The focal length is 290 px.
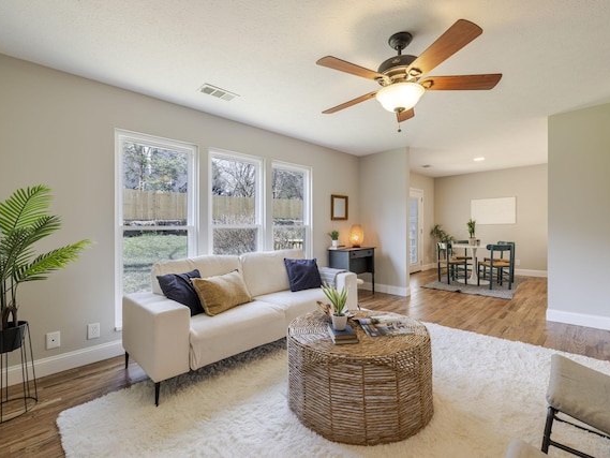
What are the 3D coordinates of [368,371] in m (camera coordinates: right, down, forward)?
(0.35, 0.79, 1.60)

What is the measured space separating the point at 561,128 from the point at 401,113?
265cm

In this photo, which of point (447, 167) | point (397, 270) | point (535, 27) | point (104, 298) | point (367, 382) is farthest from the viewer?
point (447, 167)

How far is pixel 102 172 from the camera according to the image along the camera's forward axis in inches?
111

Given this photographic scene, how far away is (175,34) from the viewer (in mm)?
2106

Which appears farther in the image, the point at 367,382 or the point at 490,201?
the point at 490,201

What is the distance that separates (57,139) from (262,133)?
222 cm

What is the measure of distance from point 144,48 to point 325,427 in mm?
2904

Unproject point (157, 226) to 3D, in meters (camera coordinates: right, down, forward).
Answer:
(-1.59, -0.02, 3.21)

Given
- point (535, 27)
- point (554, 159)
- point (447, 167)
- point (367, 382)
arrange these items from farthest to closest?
point (447, 167) > point (554, 159) > point (535, 27) > point (367, 382)

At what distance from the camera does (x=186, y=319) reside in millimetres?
2188

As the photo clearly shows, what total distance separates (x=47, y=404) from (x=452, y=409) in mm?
2784

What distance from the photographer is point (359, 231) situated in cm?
539

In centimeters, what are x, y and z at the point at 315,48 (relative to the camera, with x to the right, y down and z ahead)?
(9, -137, 222)

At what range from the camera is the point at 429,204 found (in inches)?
313

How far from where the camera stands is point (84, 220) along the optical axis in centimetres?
271

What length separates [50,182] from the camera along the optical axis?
256 centimetres

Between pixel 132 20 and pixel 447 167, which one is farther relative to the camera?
pixel 447 167

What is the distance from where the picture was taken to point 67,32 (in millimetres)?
2105

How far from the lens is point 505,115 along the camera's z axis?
354 cm

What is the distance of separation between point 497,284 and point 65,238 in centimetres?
680

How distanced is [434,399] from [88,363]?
2.93 metres

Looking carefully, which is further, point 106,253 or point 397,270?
point 397,270
